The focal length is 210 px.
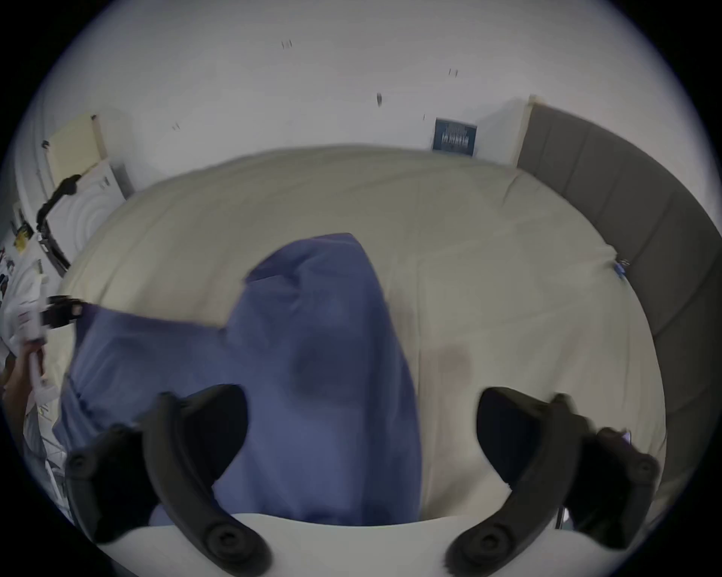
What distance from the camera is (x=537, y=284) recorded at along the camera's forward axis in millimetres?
213

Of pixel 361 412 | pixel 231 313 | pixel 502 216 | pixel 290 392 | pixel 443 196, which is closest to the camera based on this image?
pixel 361 412

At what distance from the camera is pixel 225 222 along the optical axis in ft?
1.035

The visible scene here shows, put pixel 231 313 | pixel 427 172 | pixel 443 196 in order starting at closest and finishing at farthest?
pixel 231 313
pixel 443 196
pixel 427 172

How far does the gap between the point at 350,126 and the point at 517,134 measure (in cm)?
69.4

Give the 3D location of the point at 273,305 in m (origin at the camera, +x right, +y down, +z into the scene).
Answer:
(-0.098, 0.018, 0.227)

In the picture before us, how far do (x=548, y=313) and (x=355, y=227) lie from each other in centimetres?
27.5

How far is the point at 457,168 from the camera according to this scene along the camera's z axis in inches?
17.68

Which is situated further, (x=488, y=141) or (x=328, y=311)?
(x=488, y=141)

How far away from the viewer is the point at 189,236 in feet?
0.989

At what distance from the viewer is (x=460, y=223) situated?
29.0 cm

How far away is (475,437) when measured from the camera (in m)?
0.130

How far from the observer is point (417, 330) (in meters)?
0.191

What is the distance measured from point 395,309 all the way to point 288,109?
2.882 feet

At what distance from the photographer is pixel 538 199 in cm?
35.4

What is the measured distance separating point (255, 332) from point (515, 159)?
1087 millimetres

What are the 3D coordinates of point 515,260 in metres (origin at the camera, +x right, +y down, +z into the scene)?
(0.209, -0.038, 0.239)

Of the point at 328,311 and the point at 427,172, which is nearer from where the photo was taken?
the point at 328,311

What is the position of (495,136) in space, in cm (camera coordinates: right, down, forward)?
(54.5, -61.9, 60.5)

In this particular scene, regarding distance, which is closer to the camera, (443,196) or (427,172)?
(443,196)

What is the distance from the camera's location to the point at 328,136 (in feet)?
2.299

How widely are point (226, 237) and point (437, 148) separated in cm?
81.4

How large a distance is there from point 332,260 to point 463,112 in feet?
2.706
